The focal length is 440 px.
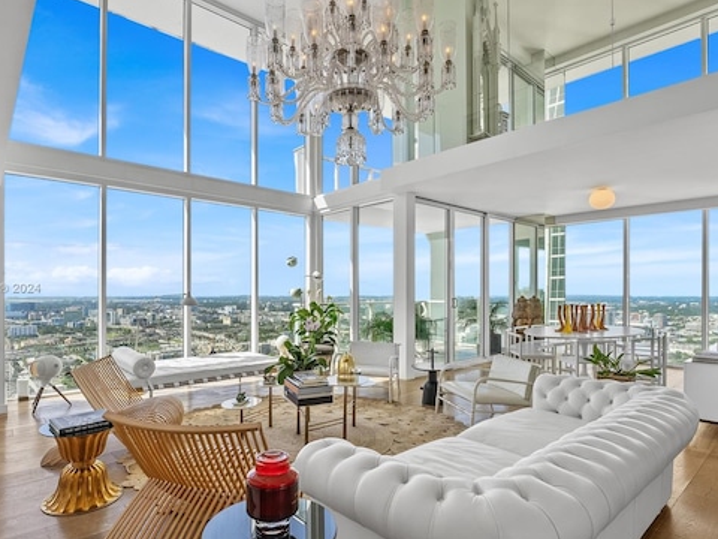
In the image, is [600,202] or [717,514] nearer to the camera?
[717,514]

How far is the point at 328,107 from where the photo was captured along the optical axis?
3882mm

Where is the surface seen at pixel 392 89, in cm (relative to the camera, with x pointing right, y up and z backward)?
(28, 153, -388)

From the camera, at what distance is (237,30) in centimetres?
757

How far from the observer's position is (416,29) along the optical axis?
3931mm

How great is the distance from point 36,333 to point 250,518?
5243mm

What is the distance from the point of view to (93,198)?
5709mm

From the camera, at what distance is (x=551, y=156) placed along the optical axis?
493 centimetres

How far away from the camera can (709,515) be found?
2650 mm

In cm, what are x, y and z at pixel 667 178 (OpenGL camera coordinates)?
(393, 114, -605)

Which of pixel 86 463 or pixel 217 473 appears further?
pixel 86 463

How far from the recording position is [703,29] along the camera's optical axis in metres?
4.82

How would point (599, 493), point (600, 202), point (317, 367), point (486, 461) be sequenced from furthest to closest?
point (600, 202)
point (317, 367)
point (486, 461)
point (599, 493)

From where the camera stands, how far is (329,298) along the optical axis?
7.99 meters

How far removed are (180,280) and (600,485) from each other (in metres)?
5.98

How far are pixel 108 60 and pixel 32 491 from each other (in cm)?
558

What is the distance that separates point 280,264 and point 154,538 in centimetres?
586

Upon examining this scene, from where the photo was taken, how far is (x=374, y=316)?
25.0 ft

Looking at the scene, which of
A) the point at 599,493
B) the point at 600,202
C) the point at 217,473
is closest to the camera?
the point at 599,493

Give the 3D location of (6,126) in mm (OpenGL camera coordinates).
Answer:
(-2614, 1056, -3163)

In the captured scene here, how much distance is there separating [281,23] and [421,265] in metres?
4.15

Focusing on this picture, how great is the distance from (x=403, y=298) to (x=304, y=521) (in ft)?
17.9

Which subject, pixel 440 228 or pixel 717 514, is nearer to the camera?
pixel 717 514
